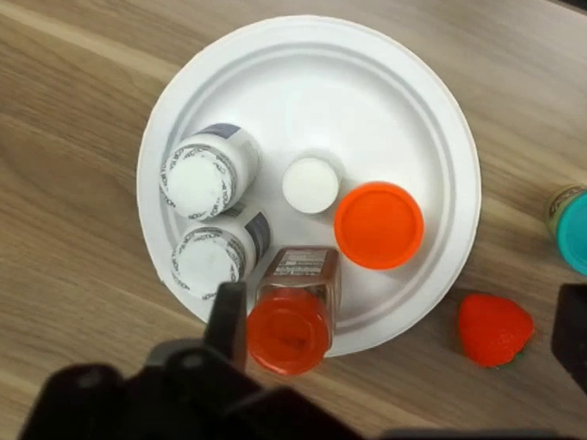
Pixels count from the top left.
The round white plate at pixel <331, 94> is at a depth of 36 cm.
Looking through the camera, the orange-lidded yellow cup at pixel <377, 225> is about 33 cm away.
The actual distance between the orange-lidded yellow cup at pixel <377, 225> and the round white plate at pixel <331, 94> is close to 9 cm.
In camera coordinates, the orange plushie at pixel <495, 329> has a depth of 35 cm.
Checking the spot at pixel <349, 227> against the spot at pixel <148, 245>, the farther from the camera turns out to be the spot at pixel <148, 245>.
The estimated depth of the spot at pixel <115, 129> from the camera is 39 cm.
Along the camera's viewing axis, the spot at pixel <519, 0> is 34 cm out.
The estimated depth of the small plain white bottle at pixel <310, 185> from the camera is 32 cm.
